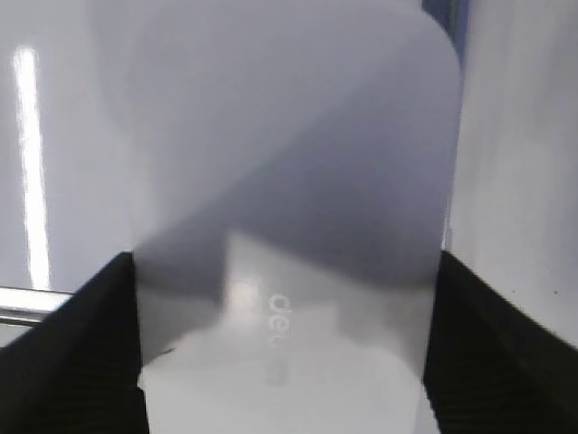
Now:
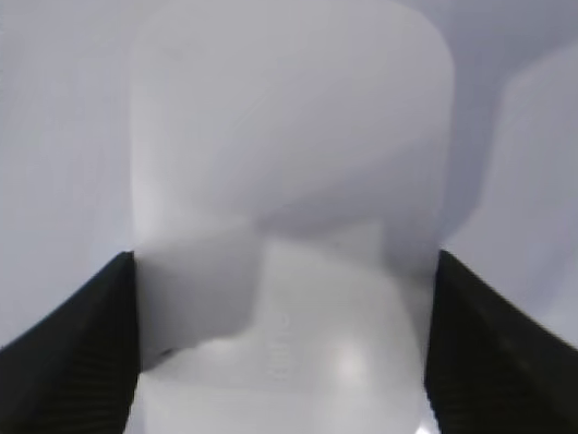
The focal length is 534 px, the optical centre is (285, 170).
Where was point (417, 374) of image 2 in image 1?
moved
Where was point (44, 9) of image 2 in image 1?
out of view
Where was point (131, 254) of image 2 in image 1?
on the gripper
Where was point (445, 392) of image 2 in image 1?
on the gripper
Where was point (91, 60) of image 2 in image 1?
out of view
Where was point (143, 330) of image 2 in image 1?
on the gripper
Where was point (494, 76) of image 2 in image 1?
out of view
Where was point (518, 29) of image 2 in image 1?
out of view
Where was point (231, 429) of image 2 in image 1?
out of view
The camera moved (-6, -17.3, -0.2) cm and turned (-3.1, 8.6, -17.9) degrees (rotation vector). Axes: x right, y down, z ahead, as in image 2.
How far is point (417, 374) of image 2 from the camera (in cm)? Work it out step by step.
Same point in image 1: it moved, so can't triangulate
Depth by eye: about 11.5 cm
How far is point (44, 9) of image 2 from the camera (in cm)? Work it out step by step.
Same point in image 1: out of view, so can't triangulate
Depth by eye: about 19.3 cm
